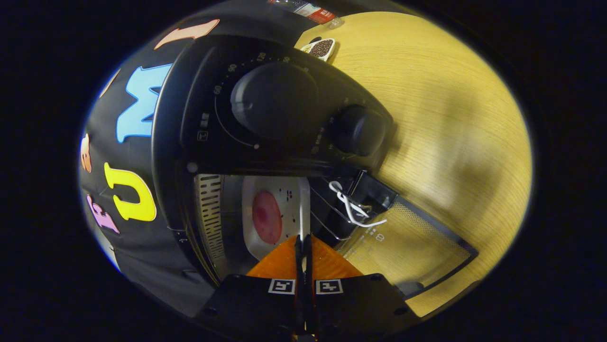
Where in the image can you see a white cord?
[348, 206]

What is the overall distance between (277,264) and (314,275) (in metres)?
0.028

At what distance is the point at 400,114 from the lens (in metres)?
0.145

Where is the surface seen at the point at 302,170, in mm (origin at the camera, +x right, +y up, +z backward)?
(-3, 2, -99)

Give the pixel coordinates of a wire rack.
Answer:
[327, 216]

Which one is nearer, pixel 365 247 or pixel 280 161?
pixel 280 161

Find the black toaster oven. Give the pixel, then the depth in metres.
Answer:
(189, 114), 0.047 metres

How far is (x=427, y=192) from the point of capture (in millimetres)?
118

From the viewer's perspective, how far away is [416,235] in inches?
4.59

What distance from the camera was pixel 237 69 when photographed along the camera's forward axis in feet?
0.157

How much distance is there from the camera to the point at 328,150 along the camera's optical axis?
0.101 metres

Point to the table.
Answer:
(450, 118)

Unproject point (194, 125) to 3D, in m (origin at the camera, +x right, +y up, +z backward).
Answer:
(-0.051, 0.025, -0.052)

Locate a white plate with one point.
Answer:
(284, 194)

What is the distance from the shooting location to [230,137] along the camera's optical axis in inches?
2.53

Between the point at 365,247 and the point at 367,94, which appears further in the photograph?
the point at 365,247

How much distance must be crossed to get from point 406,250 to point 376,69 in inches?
11.20

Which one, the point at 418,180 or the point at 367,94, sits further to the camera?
the point at 418,180

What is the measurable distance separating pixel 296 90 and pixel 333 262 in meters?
0.123

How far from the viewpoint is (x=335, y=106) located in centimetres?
8.5

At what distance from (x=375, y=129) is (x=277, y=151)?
0.225 feet

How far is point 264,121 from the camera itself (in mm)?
62
